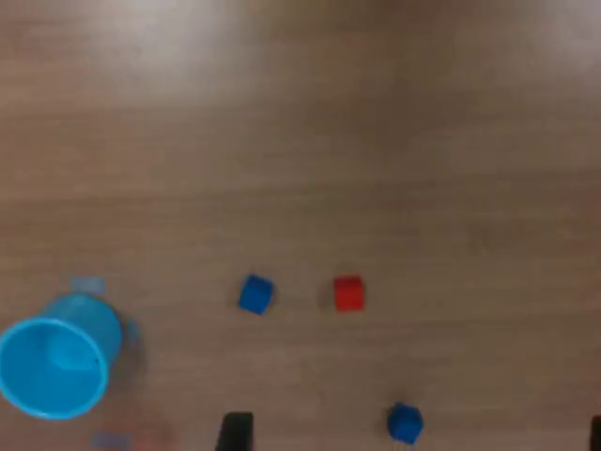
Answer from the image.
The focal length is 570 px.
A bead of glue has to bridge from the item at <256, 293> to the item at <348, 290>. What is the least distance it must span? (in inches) 2.3 inches
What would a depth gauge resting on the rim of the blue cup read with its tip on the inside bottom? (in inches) 2.7 inches
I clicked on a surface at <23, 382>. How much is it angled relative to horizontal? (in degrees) 89 deg
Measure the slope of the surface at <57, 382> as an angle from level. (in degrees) 87 deg
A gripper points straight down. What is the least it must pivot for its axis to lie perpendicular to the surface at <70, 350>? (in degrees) 6 deg
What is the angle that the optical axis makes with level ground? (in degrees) 74 deg
